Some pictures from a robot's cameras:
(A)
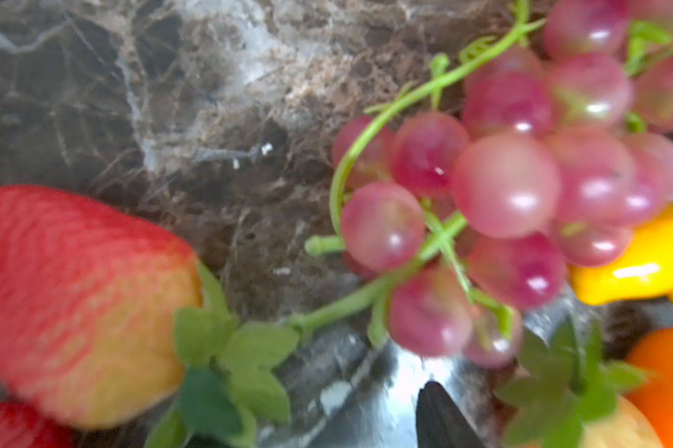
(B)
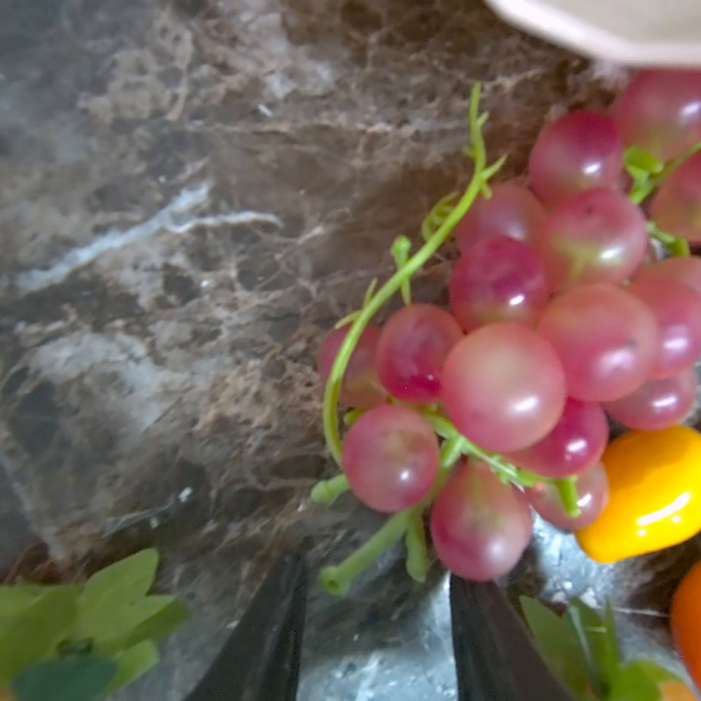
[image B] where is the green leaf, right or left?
Left.
